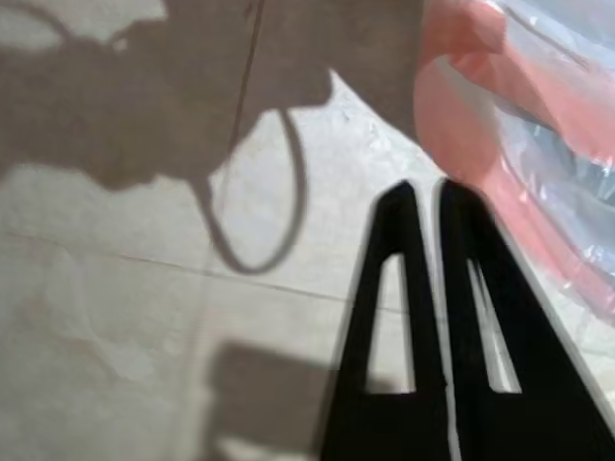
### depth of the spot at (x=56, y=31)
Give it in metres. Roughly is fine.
0.43 m

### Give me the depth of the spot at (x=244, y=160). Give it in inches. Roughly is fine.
18 in

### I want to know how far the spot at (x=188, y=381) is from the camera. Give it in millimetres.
518 mm

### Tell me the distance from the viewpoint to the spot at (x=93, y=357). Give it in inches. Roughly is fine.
20 in

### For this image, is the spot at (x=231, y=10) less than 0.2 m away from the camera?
no

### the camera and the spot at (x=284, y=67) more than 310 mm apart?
yes

